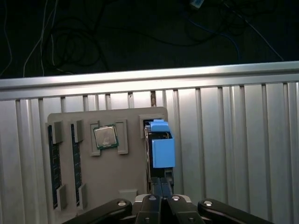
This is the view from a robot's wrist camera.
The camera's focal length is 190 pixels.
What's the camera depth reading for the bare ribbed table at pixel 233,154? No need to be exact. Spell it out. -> Thirty-three centimetres
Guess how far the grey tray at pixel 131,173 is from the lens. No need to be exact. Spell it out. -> Thirty-two centimetres
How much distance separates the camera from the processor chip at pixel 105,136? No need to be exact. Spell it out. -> Thirty-one centimetres
